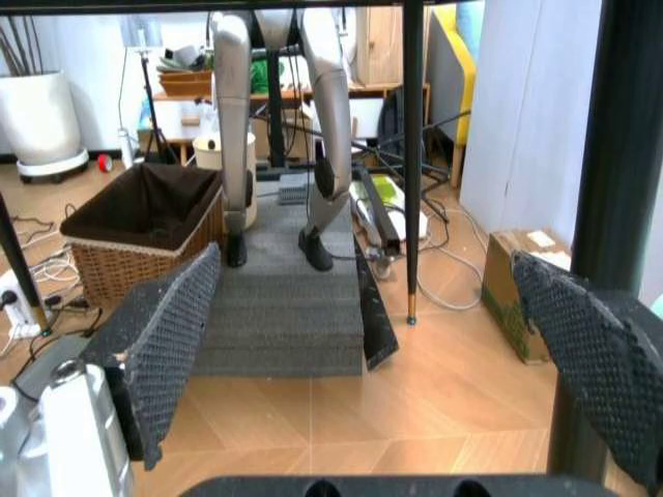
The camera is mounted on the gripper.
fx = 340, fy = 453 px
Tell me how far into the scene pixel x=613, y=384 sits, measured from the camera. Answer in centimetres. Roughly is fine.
8 cm

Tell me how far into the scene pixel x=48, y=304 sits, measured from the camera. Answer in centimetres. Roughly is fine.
126 cm

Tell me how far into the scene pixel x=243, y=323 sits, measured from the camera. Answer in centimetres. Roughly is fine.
100 cm

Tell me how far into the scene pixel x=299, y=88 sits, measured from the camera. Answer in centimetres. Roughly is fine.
220 cm

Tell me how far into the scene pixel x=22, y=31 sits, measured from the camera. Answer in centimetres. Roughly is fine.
219 cm

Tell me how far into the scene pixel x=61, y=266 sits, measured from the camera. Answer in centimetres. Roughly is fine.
147 cm

